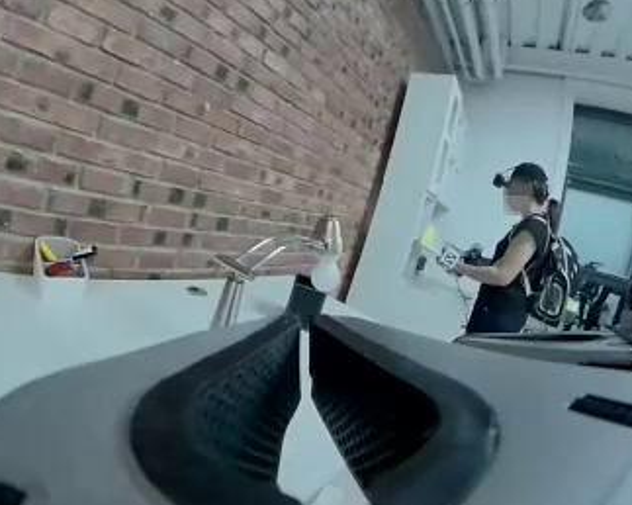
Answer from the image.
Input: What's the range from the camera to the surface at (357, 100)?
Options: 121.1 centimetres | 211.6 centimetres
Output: 121.1 centimetres
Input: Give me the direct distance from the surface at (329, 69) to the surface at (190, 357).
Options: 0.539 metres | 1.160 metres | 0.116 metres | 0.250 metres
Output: 1.160 metres
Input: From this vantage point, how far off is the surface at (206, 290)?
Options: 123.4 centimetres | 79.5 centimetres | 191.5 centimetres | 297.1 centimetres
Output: 79.5 centimetres
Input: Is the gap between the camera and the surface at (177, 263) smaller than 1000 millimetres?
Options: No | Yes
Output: Yes
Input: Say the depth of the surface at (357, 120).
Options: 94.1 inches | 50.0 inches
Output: 50.0 inches
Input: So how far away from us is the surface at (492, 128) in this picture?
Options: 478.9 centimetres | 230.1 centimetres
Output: 230.1 centimetres
